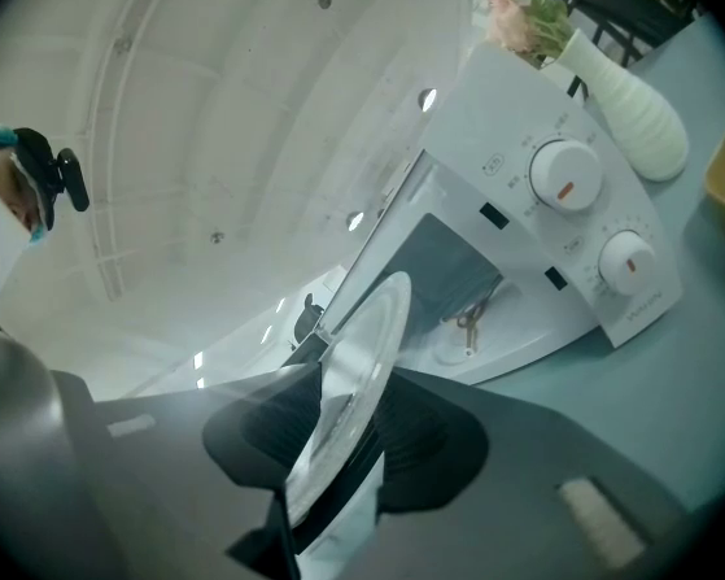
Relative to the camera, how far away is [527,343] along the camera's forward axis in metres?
0.176

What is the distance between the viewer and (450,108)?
8.2cm

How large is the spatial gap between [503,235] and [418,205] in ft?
0.241

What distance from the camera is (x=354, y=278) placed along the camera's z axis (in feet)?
0.782

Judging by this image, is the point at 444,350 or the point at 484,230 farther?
the point at 444,350

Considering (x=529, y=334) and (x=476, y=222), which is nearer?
(x=476, y=222)

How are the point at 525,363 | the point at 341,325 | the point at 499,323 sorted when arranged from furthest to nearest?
the point at 341,325 > the point at 499,323 > the point at 525,363

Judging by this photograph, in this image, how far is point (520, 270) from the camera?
141mm

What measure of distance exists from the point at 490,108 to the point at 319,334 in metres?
0.368

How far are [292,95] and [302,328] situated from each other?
3047 mm

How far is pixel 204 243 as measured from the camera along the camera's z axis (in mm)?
2264

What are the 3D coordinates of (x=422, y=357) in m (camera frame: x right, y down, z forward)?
(0.120, 0.136, 0.383)

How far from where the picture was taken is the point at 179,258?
2056 millimetres

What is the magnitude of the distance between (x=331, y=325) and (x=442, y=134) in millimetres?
302

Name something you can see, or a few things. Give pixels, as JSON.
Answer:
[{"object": "plate", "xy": [362, 360]}]

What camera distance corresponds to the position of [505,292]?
0.265 metres

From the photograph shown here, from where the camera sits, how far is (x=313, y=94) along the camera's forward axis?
6.596ft

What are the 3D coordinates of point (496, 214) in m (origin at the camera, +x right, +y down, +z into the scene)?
(0.102, -0.055, 0.128)
